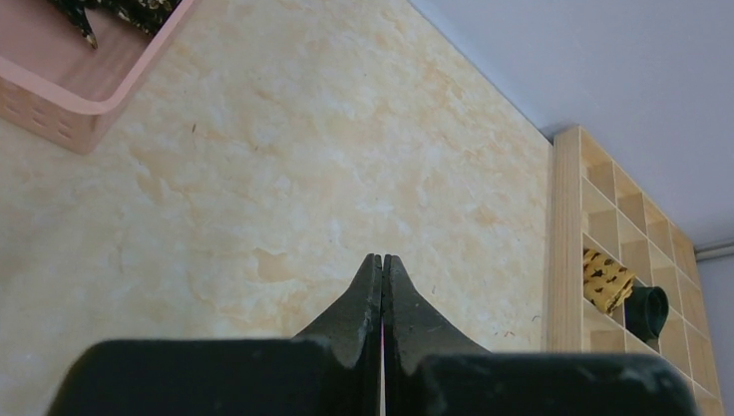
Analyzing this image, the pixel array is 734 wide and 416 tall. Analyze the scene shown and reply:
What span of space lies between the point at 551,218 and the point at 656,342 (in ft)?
0.821

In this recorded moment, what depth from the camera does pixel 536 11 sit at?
62.0 cm

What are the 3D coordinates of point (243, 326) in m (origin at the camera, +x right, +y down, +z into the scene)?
(-0.097, 0.093, 0.341)

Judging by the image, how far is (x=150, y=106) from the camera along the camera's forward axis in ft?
1.157

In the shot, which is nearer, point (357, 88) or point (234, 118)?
point (234, 118)

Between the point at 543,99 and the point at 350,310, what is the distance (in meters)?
0.739

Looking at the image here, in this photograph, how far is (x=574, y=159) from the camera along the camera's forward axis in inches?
27.59

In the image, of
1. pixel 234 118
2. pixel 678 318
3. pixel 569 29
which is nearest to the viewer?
pixel 234 118

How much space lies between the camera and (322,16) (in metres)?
0.509

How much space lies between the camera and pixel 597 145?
760mm

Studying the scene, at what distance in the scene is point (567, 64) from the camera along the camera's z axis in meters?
0.669

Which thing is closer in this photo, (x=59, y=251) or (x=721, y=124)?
(x=59, y=251)

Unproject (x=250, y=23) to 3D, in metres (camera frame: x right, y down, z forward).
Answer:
(-0.118, -0.187, 0.442)

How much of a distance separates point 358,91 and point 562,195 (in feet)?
1.267

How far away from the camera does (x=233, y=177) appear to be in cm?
37.6

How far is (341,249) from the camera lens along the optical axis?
41.8cm

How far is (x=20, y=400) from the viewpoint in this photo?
25.3 centimetres

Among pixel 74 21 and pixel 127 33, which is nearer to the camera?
pixel 74 21

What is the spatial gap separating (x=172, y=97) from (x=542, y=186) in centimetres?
55.2

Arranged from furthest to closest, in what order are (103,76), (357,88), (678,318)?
(678,318)
(357,88)
(103,76)

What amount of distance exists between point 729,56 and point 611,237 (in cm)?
30.6

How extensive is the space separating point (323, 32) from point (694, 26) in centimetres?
50.7

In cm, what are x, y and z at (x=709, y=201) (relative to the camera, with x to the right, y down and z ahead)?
(66.4, -1.3, 80.3)
